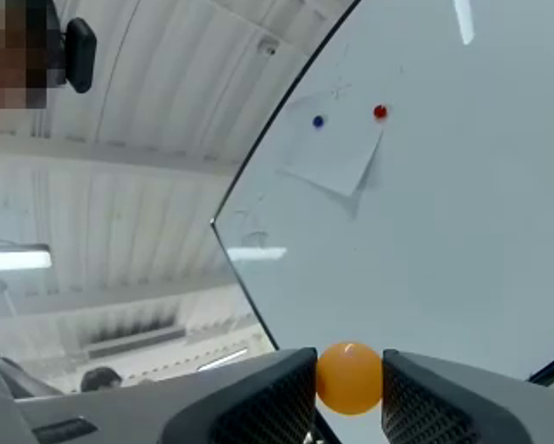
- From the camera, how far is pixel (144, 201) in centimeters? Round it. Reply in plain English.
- About 224cm.
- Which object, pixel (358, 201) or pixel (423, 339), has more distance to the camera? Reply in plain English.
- It's pixel (358, 201).
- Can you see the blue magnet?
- yes
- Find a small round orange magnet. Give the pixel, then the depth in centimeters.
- (347, 374), 10cm
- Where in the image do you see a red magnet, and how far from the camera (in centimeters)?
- (382, 111), 50cm
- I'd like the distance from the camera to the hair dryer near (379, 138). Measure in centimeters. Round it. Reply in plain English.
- I can't spot any hair dryer.
